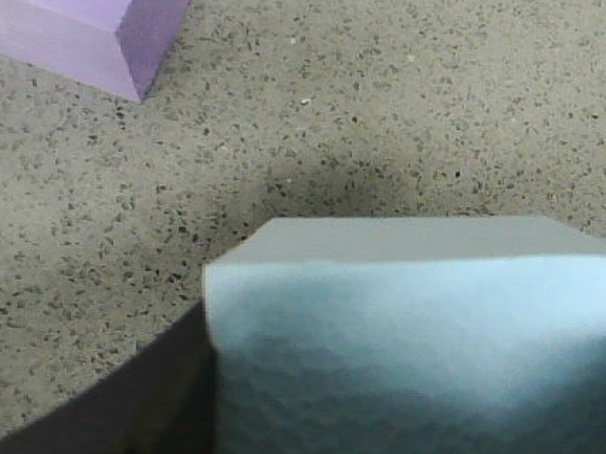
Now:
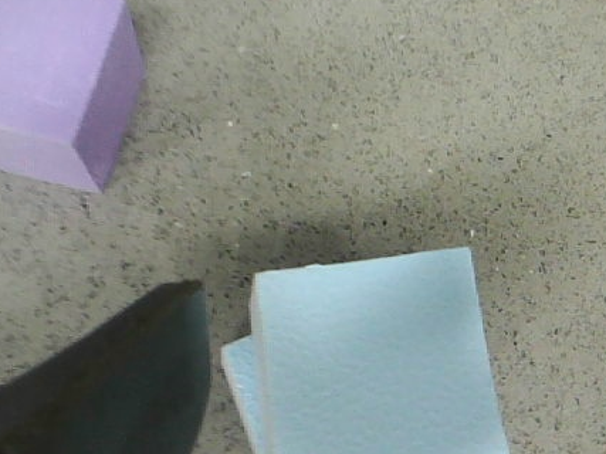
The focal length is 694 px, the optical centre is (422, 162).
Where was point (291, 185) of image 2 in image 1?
[356, 119]
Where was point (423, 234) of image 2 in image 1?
[500, 193]
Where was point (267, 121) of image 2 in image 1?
[335, 43]
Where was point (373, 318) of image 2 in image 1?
hidden
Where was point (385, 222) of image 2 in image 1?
[458, 173]
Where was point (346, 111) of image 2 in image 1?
[426, 42]
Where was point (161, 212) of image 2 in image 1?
[206, 132]
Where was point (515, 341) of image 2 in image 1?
hidden
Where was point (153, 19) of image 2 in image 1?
out of view
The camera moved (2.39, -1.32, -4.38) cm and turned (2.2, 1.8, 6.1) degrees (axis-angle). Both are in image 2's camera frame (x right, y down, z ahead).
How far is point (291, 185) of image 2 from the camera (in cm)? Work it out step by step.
Same point in image 1: (356, 119)
Lens distortion: small
Without the rotation = (356, 119) rotated by (-2.2, -1.8, -6.1) degrees = (331, 154)
Disparity in x = 331 − 291 = 40 px
Pixels from centre = 331 − 422 = -91 px
Depth = (focal length × move right − pixels from centre × move ahead) ÷ disparity = (694 × 2.39 − (-91) × (-4.38)) ÷ 40 = (1658.66 − 398.58) ÷ 40 = 1260.08 ÷ 40 = 31.5 cm
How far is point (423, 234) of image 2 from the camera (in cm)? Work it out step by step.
Same point in image 1: (500, 193)
Lens distortion: small
Without the rotation = (500, 193) rotated by (-2.2, -1.8, -6.1) degrees = (482, 212)
Disparity in x = 482 − 423 = 59 px
Pixels from centre = 482 − 422 = 60 px
Depth = (focal length × move right − pixels from centre × move ahead) ÷ disparity = (694 × 2.39 − 60 × (-4.38)) ÷ 59 = (1658.66 − (-262.8)) ÷ 59 = 1921.46 ÷ 59 = 32.6 cm
